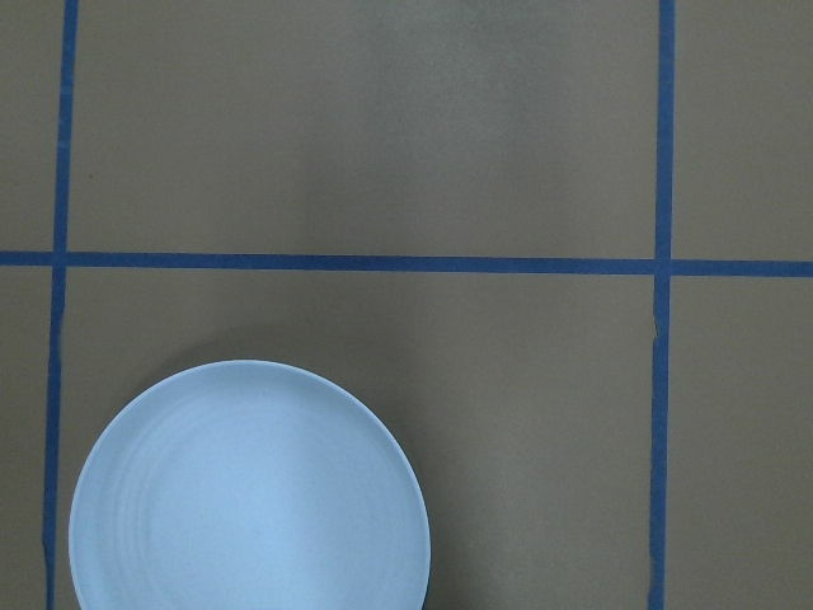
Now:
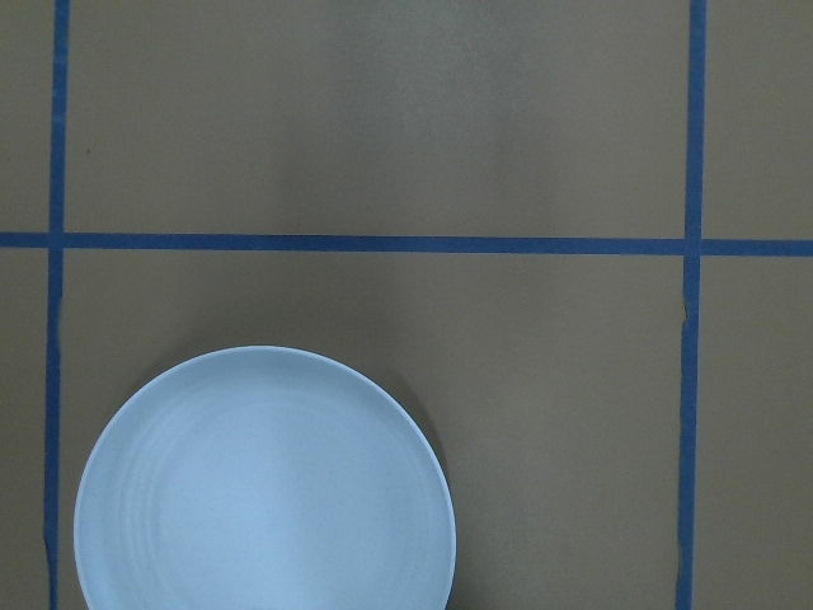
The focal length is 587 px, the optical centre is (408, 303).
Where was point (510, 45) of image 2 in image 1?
[486, 75]
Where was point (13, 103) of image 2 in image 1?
[22, 131]
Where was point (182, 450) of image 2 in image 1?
[173, 458]
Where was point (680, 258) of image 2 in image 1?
[650, 278]
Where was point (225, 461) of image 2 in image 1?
[214, 470]
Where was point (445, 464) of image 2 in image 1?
[423, 475]
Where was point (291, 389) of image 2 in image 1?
[276, 401]
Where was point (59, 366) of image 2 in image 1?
[60, 377]
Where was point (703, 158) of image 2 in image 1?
[672, 181]
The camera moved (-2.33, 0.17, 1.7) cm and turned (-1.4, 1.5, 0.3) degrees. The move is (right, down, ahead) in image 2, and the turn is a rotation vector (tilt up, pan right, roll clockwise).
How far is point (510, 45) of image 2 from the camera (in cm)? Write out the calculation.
Match in image 1: (486, 75)
Lens distortion: small
Corrected for the turn = (486, 75) rotated by (1.4, -1.5, -0.3) degrees = (470, 59)
Disparity in x = 470 - 510 = -40 px
Pixels from centre = 470 - 408 = 62 px
Depth = (focal length * move right - pixels from centre * move ahead) / disparity = (587 * (-2.33) - 62 * 1.7) / (-40) = (-1367.71 - 105.4) / (-40) = -1473.11 / (-40) = 36.8 cm
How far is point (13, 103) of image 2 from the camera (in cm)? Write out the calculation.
Match in image 1: (22, 131)
Lens distortion: small
Corrected for the turn = (22, 131) rotated by (1.4, -1.5, -0.3) degrees = (-4, 114)
Disparity in x = -4 - 13 = -17 px
Pixels from centre = -4 - 408 = -412 px
Depth = (focal length * move right - pixels from centre * move ahead) / disparity = (587 * (-2.33) - (-412) * 1.7) / (-17) = (-1367.71 - (-700.4)) / (-17) = -667.31 / (-17) = 39.3 cm
